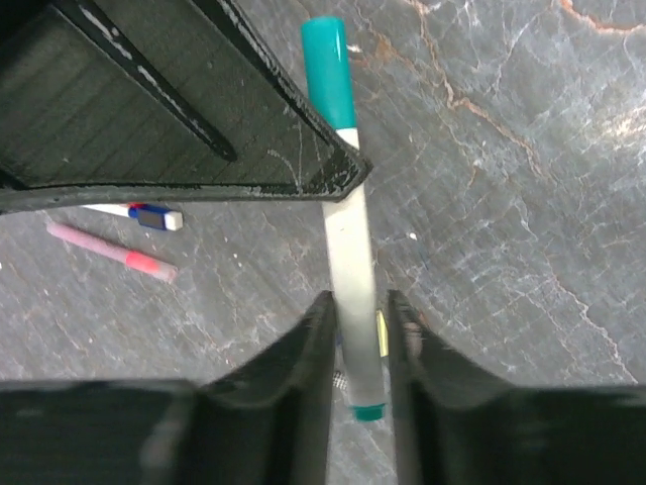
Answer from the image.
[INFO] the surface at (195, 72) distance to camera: 101 millimeters.
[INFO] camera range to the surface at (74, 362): 458 millimeters.
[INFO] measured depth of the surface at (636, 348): 234 millimeters.
